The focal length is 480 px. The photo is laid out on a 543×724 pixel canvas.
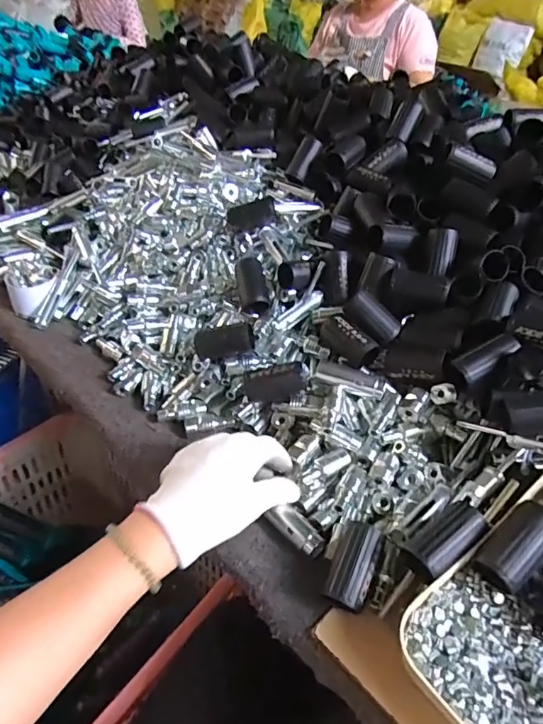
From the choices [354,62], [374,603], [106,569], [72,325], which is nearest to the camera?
[106,569]

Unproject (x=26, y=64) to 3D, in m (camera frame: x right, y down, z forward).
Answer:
(-0.716, -0.870, 1.405)

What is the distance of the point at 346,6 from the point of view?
1.815m

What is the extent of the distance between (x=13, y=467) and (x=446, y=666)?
27.85 inches

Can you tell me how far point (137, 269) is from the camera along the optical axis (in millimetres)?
644

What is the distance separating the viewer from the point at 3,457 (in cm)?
76.9

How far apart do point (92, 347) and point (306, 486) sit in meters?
0.337

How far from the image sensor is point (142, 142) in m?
0.853

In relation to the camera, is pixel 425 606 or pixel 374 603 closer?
pixel 425 606

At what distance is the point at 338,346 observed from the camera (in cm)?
51.3

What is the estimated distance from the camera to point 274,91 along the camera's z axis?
0.829m

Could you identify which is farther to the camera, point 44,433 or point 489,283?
point 44,433

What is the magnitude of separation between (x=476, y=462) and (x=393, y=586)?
0.152 meters

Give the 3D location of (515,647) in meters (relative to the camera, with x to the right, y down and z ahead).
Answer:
(0.162, 0.190, 0.320)

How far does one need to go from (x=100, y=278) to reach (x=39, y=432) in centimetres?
30.4

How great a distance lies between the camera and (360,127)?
712 millimetres

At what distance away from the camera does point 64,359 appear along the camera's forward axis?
0.596m

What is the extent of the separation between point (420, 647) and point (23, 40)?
2156mm

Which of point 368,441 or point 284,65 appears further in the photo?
point 284,65

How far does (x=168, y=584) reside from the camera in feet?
2.182

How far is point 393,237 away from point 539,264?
0.533ft

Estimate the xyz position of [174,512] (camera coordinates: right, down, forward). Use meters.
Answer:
(-0.072, 0.113, 0.360)

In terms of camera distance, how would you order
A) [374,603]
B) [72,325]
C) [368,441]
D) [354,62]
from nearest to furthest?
[374,603] → [368,441] → [72,325] → [354,62]
